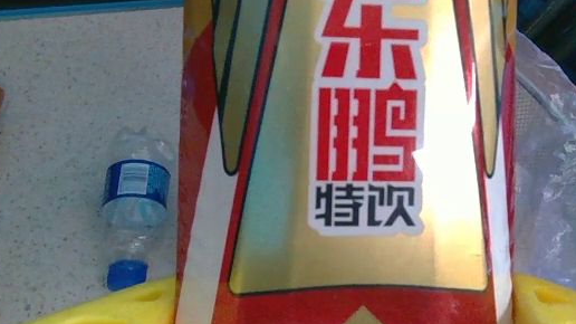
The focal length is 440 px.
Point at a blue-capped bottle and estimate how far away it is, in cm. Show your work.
Location: (133, 212)
Edge pixels: (102, 207), (166, 213)
Span in pixels = √((166 − 102)² + (213 − 207)²) = 64 px
Actual span ≈ 5.5 cm
Distance = focal length × actual span ÷ span in pixels = 440 × 5.5 ÷ 64 = 37.8 cm
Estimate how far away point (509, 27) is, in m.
0.07
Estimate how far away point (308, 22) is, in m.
0.07
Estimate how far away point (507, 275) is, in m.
0.07
